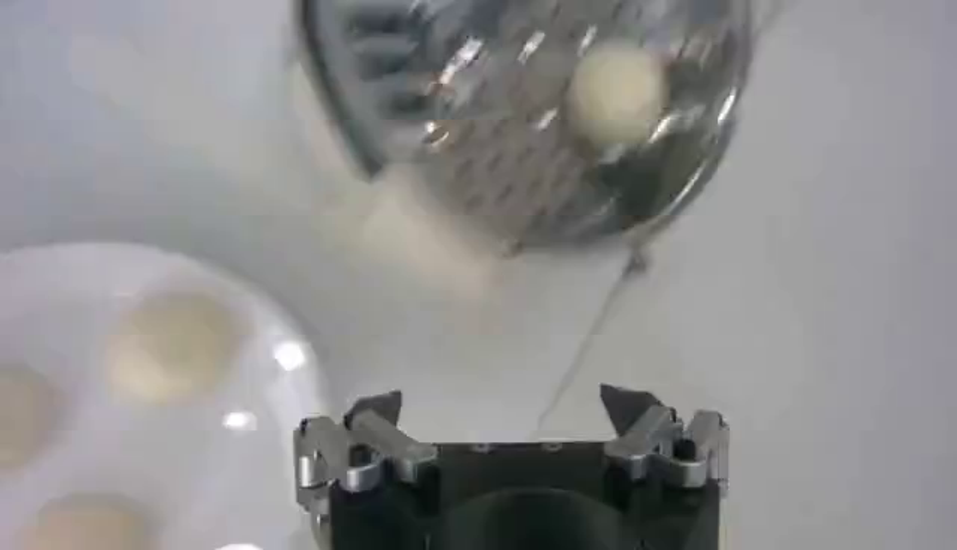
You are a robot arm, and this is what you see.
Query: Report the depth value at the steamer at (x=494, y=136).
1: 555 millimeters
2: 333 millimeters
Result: 2: 333 millimeters
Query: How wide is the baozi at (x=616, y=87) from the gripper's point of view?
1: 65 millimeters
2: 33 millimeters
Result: 1: 65 millimeters
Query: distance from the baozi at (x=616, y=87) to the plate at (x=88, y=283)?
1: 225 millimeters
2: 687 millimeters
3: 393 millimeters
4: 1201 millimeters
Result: 3: 393 millimeters
